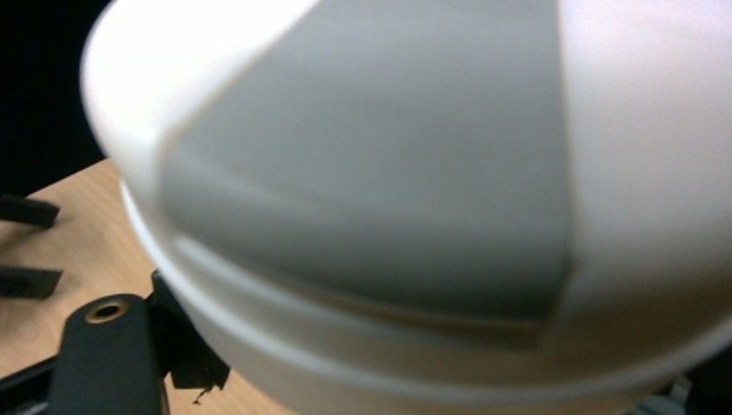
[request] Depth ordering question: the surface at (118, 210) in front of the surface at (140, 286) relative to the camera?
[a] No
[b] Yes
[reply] [a]
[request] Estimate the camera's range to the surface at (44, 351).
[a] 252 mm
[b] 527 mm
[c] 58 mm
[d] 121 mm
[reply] [a]
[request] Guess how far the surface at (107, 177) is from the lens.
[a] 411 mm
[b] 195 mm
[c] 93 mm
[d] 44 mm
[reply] [a]
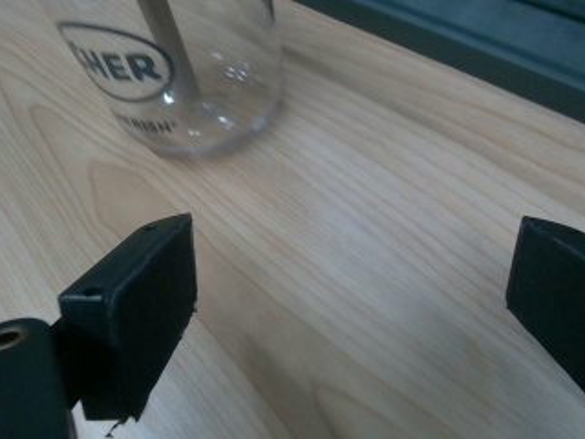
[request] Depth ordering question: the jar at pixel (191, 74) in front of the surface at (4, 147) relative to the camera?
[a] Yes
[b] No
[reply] [a]
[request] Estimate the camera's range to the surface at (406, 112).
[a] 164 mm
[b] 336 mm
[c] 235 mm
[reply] [a]
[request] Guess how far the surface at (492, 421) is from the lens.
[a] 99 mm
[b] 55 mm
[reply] [a]
